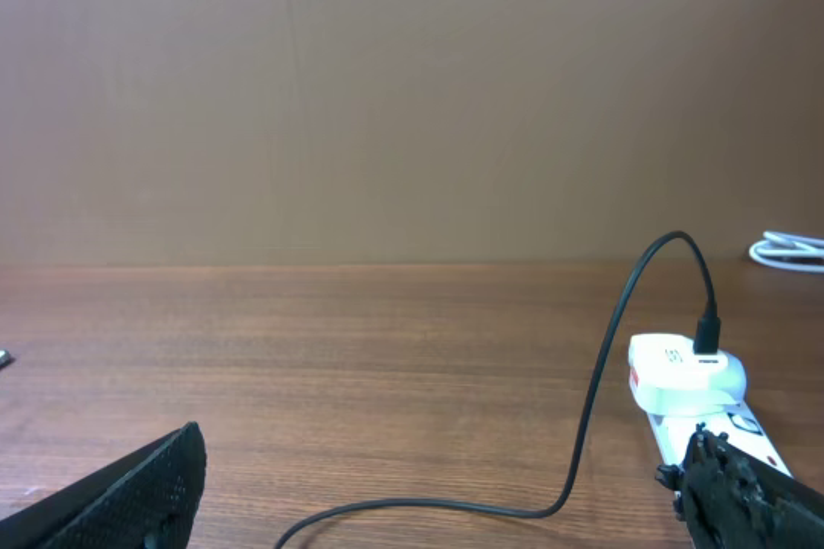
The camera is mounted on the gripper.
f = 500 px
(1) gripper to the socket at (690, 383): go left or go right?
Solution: Right.
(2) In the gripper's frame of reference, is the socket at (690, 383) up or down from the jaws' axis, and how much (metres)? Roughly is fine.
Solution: 0.13 m down.
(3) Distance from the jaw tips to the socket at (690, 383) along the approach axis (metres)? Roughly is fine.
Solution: 0.19 m.
